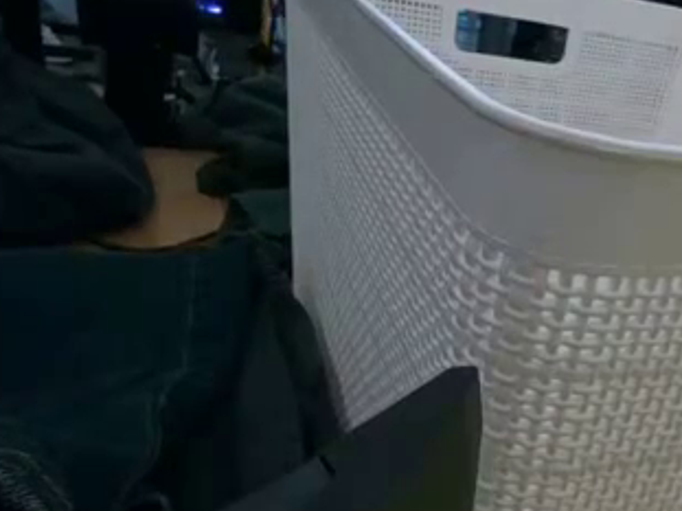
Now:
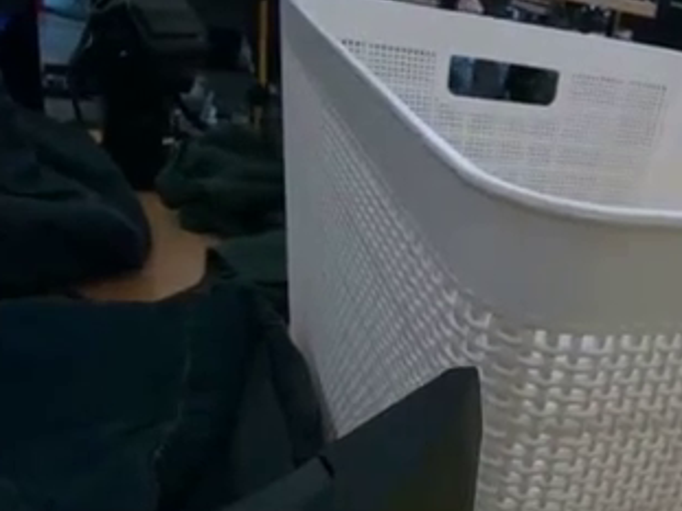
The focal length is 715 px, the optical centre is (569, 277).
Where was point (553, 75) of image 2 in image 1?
[562, 32]
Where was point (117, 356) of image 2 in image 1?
[120, 306]
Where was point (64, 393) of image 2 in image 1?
[67, 342]
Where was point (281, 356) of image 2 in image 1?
[285, 311]
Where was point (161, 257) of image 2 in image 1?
[164, 211]
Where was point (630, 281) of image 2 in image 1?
[648, 221]
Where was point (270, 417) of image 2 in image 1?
[275, 369]
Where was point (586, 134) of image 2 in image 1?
[595, 95]
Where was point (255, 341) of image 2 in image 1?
[259, 294]
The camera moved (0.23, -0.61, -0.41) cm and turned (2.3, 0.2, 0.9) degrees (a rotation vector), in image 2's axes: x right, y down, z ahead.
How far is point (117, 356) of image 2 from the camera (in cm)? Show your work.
Match in image 1: (120, 306)
Lens distortion: small
Corrected for the turn = (120, 306) rotated by (-2.3, -0.2, -0.9) degrees = (116, 342)
Disparity in y = 342 - 356 = -14 px
Pixels from centre = 342 - 277 = 65 px
Depth = (focal length * move down - pixels from centre * move ahead) / disparity = (715 * (-0.61) - 65 * (-0.41)) / (-14) = (-436.15 - (-26.65)) / (-14) = -409.5 / (-14) = 29.2 cm
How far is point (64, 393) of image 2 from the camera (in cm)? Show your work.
Match in image 1: (67, 342)
Lens distortion: small
Corrected for the turn = (67, 342) rotated by (-2.3, -0.2, -0.9) degrees = (62, 379)
Disparity in y = 379 - 393 = -14 px
Pixels from centre = 379 - 277 = 102 px
Depth = (focal length * move down - pixels from centre * move ahead) / disparity = (715 * (-0.61) - 102 * (-0.41)) / (-14) = (-436.15 - (-41.82)) / (-14) = -394.33 / (-14) = 28.2 cm
